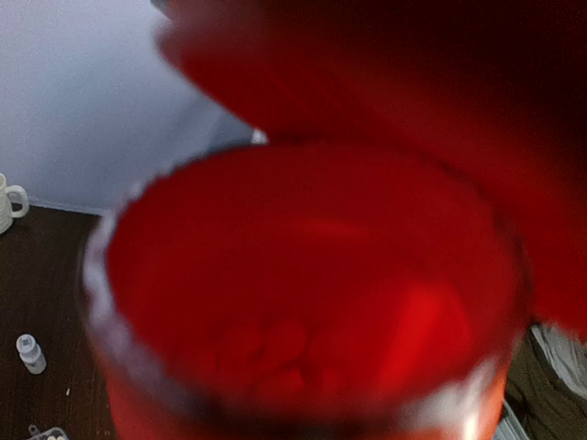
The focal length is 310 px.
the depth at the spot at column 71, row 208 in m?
0.503 m
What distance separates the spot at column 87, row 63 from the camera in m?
0.401 m
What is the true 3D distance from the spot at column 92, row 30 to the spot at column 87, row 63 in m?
0.061 m
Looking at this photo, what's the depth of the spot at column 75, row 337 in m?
0.323 m
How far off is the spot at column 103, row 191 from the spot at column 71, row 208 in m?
0.078 m
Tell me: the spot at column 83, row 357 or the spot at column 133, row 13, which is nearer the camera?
The spot at column 83, row 357
